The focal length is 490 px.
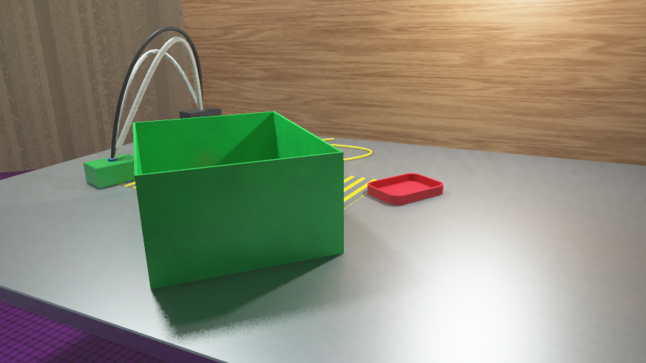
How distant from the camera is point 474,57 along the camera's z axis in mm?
1344

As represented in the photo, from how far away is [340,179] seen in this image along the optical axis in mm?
756

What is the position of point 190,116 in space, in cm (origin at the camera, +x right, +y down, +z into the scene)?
(-34.5, -17.0, 127.4)

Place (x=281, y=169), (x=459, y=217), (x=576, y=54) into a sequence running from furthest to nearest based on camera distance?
(x=576, y=54) > (x=459, y=217) > (x=281, y=169)

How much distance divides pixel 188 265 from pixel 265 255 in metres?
0.12

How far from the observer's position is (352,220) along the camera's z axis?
92.8 centimetres

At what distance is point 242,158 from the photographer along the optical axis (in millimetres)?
1101

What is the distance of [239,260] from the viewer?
0.73 m

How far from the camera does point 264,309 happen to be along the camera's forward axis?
64.5cm

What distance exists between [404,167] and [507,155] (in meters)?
0.32

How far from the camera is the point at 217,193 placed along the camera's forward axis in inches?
27.25

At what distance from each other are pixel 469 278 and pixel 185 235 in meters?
0.41

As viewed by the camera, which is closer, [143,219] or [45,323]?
[143,219]

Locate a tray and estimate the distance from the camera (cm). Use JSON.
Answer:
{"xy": [404, 187], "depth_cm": 109.6}

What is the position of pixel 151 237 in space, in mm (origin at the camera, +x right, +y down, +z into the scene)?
(-238, 77, 677)

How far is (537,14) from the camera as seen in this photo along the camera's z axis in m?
1.25

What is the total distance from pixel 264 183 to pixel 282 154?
0.35 m

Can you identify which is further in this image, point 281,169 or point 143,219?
point 281,169
